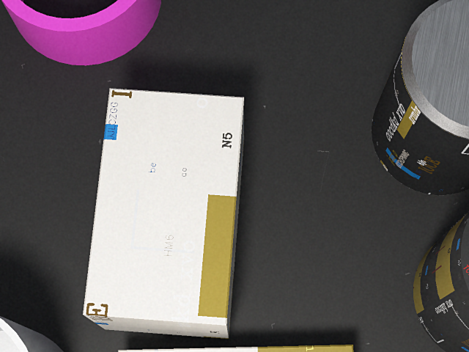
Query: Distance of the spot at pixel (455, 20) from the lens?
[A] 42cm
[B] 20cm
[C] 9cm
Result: A
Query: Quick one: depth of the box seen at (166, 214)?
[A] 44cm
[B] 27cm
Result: A
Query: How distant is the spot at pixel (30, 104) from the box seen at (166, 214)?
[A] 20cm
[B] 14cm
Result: B
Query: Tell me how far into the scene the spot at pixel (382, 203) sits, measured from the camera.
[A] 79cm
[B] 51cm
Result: B
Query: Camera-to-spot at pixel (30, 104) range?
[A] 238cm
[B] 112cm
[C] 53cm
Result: C
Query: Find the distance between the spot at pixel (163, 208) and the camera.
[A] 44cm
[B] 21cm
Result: A
